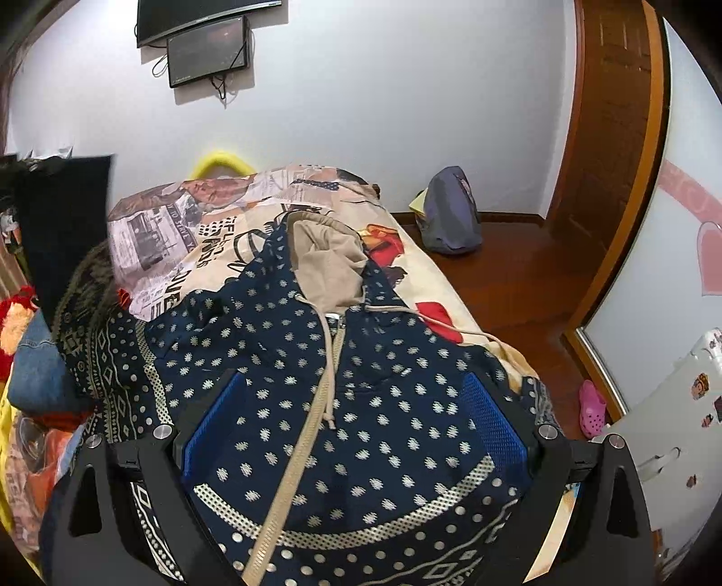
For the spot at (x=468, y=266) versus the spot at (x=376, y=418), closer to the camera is the spot at (x=376, y=418).
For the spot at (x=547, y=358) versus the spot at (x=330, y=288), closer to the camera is the spot at (x=330, y=288).
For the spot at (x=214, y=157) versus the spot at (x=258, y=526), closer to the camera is the spot at (x=258, y=526).
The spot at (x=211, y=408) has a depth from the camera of 84 millimetres.
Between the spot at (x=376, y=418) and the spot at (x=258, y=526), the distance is 157 millimetres.
